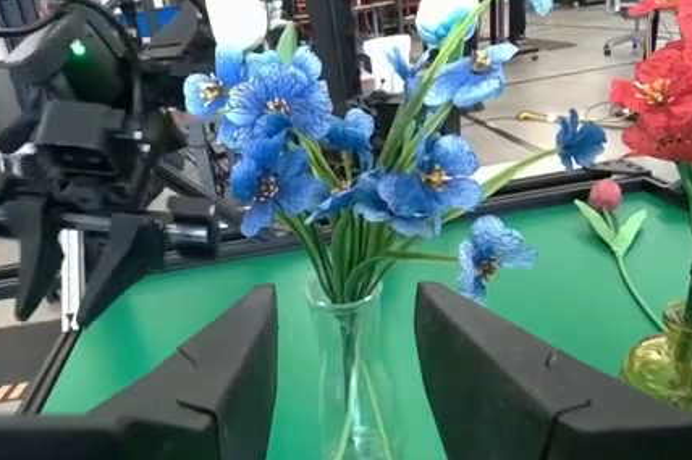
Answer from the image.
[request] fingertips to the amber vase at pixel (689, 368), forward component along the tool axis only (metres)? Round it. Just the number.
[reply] 0.12
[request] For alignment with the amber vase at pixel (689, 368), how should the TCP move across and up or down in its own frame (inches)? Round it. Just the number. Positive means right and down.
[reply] [7, 4]
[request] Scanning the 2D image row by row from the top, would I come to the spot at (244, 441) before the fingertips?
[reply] no
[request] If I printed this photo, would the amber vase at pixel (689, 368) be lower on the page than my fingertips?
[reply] yes
